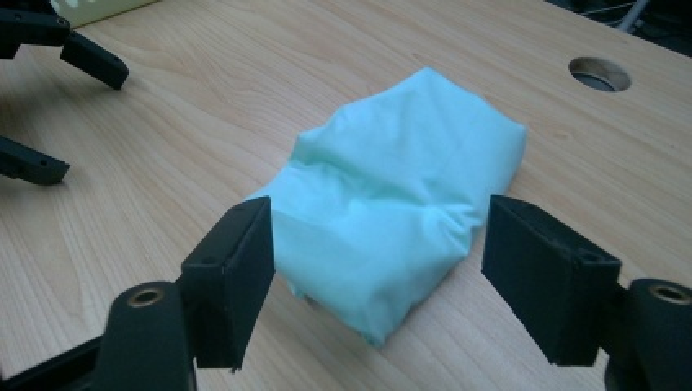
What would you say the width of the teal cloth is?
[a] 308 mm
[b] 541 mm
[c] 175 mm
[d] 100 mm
d
